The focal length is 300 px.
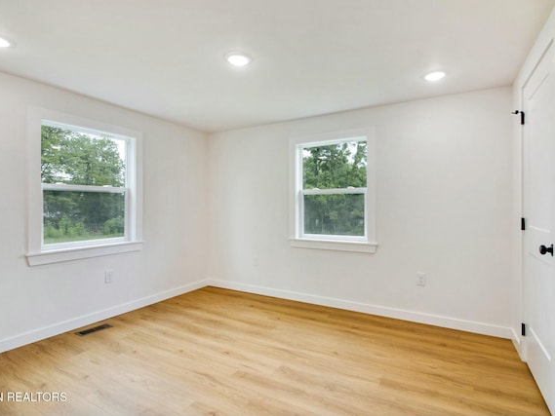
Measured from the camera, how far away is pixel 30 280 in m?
2.76

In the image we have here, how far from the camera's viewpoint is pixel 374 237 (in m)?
3.31

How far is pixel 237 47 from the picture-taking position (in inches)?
82.6

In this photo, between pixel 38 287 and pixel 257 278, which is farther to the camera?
pixel 257 278

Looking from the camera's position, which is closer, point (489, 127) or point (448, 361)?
point (448, 361)

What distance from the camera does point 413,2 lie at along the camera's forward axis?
5.23 feet

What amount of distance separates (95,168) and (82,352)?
6.07 ft

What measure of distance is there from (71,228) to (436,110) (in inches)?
154

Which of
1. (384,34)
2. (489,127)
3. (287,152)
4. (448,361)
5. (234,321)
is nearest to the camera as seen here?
(384,34)

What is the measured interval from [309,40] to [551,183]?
5.62ft

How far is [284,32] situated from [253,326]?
2.61m

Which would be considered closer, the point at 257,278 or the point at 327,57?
the point at 327,57

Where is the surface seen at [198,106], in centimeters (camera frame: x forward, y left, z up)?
(340, 88, 114)

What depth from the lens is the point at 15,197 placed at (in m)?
2.66

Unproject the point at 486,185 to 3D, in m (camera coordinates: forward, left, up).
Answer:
(2.73, -1.98, 0.21)

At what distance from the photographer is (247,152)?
4278 mm

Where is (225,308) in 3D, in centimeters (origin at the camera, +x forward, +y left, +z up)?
(359, 61, -120)

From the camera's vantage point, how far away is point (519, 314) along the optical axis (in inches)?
92.5

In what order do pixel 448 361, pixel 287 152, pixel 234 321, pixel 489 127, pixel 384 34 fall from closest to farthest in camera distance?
1. pixel 384 34
2. pixel 448 361
3. pixel 489 127
4. pixel 234 321
5. pixel 287 152

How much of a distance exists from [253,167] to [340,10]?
8.88 feet

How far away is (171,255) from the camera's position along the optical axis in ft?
13.5

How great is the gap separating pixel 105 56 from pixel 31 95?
1.05 meters

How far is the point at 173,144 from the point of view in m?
4.10
